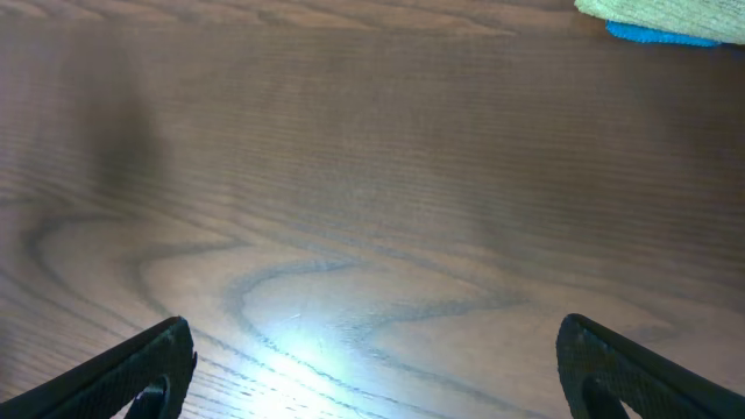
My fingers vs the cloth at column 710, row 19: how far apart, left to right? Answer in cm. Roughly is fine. Right: 19cm
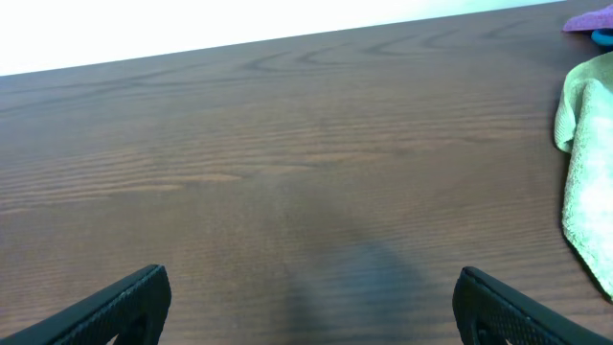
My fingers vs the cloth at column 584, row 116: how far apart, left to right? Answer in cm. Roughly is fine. Right: 28cm
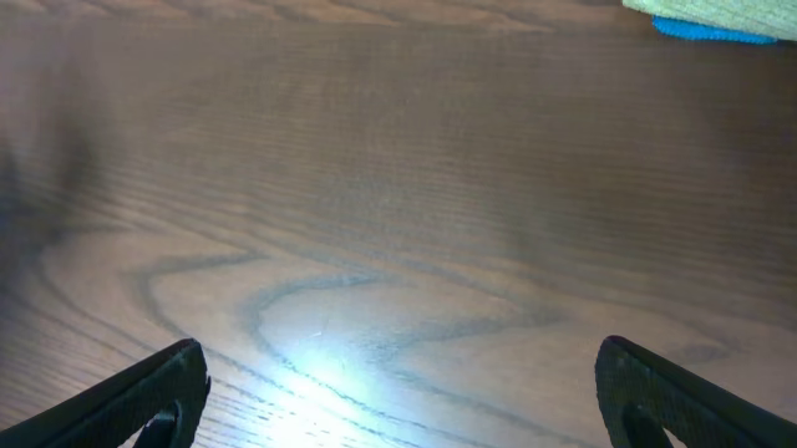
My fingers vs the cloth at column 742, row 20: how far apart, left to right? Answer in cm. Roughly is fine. Right: 19cm
